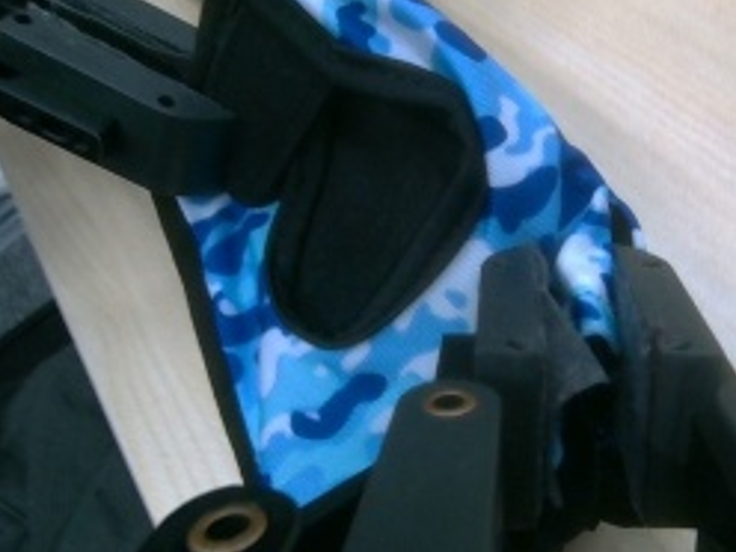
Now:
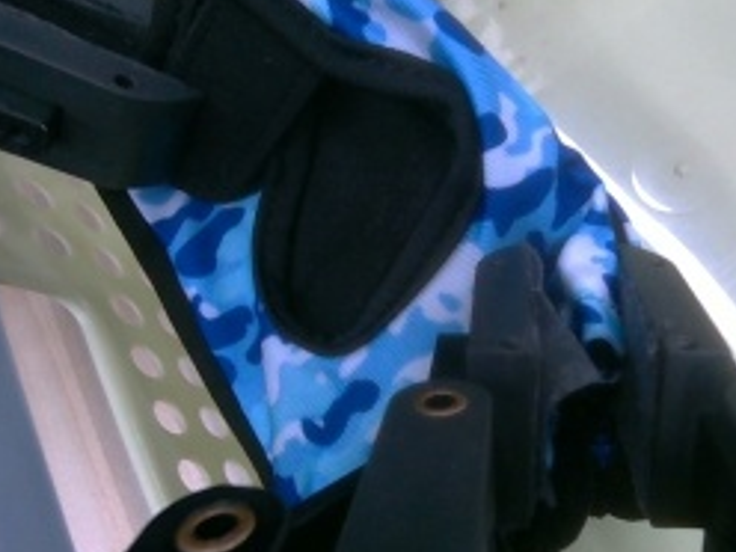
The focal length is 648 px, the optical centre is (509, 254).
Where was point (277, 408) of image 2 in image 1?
moved
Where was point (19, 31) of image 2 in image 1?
moved
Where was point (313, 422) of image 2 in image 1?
moved
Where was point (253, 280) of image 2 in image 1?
moved
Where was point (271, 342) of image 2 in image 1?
moved
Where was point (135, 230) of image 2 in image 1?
moved
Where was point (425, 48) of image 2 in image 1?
moved
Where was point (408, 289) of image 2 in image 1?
moved
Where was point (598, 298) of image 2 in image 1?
moved
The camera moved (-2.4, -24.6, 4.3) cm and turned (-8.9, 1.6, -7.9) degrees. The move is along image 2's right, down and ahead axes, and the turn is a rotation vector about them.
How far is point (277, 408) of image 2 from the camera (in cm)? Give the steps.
Same point in image 1: it moved, so can't triangulate
Estimated depth: about 9.4 cm
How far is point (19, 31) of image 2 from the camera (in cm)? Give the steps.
Same point in image 1: it moved, so can't triangulate
Estimated depth: about 9.5 cm
